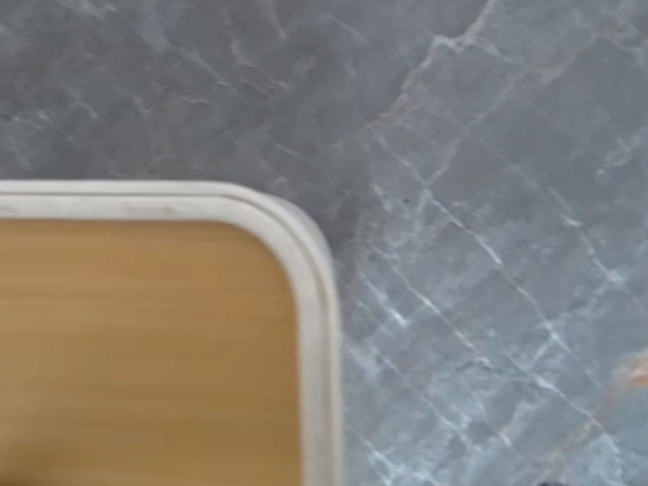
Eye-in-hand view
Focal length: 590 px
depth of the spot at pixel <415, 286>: 15.1 cm
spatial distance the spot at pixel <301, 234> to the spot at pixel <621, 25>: 10.5 cm
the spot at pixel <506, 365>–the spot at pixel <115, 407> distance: 9.6 cm
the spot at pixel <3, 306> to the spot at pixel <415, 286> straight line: 9.4 cm
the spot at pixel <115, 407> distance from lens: 9.6 cm
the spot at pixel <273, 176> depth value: 15.0 cm
